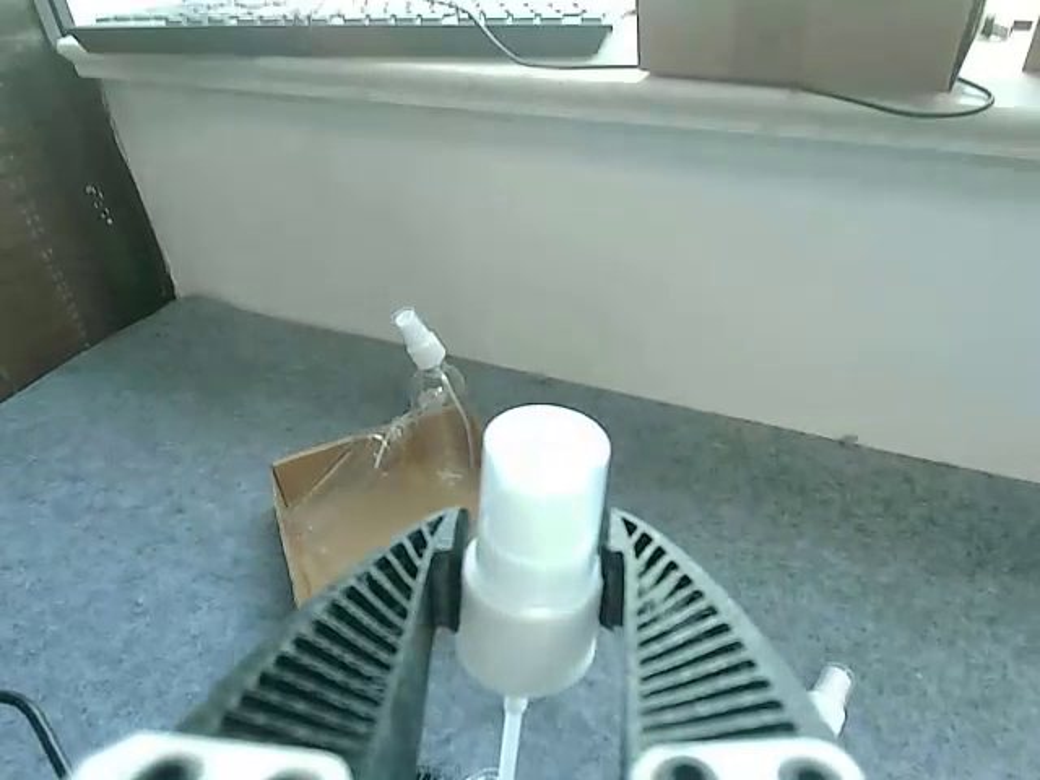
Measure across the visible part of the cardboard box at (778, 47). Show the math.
Actual span ≈ 17.7 cm
Endpoints: (639, 47), (969, 47)
Span in the image = 969 − 639 = 330 px
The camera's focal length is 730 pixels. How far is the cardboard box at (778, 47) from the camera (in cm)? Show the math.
Depth = focal length × actual span / span in the image = 730 × 17.7 / 330 = 39.2 cm
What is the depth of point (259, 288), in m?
0.783
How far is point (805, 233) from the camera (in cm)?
49.5
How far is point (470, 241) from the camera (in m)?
0.622
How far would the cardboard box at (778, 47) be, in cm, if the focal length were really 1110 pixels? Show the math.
Depth = focal length × actual span / span in the image = 1110 × 17.7 / 330 = 59.5 cm
